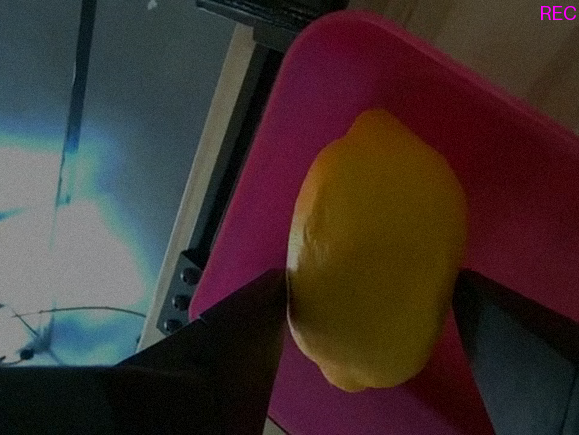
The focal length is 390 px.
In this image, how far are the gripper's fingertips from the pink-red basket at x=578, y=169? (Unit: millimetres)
~69 millimeters.
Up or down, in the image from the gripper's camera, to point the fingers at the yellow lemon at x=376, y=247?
Up.
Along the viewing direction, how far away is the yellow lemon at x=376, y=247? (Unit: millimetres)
~89 millimeters.
